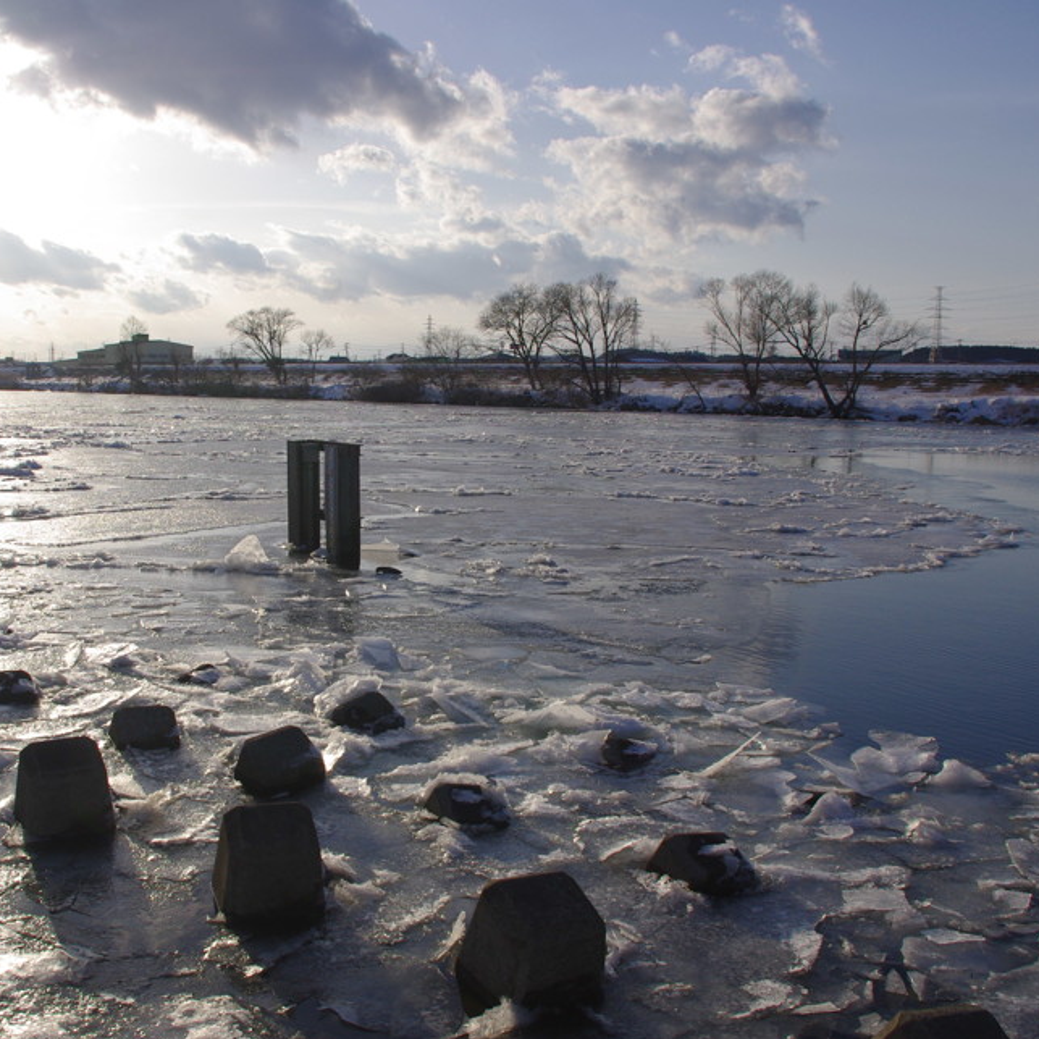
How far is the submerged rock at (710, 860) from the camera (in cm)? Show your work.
Edge pixels: (661, 840), (758, 884)
Real size ~ 36.1 cm
Size in pixels = sqrt((758 - 661)**2 + (884 - 840)**2) = 107 px
Focal length ~ 990 px
Depth = focal length * real size / size in pixels = 990 * 36.1 / 107 = 334.0 cm
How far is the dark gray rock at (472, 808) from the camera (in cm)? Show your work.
Edge pixels: (421, 801), (510, 816)
Real size ~ 34.5 cm
Size in pixels = sqrt((510 - 421)**2 + (816 - 801)**2) = 90 px
Depth = focal length * real size / size in pixels = 990 * 34.5 / 90 = 379.5 cm
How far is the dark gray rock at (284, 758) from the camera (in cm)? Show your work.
Edge pixels: (232, 766), (325, 765)
Real size ~ 37.7 cm
Size in pixels = sqrt((325 - 232)**2 + (766 - 765)**2) = 93 px
Depth = focal length * real size / size in pixels = 990 * 37.7 / 93 = 401.3 cm
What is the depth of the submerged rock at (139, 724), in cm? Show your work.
Edge pixels: (107, 727), (180, 727)
Real size ~ 32.1 cm
Size in pixels = 180 - 107 = 73 px
Depth = focal length * real size / size in pixels = 990 * 32.1 / 73 = 435.3 cm
